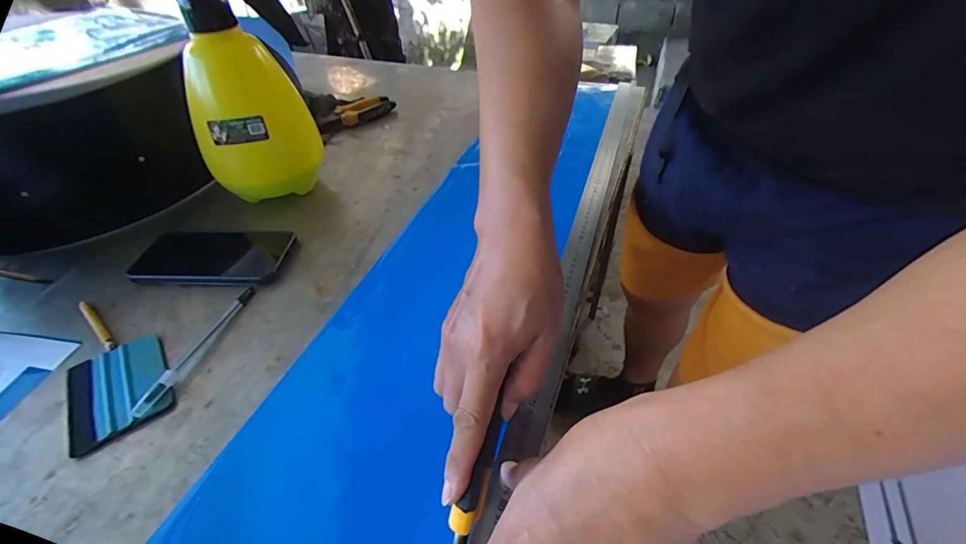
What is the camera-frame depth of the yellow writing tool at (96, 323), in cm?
41.2
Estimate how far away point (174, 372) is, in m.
0.381
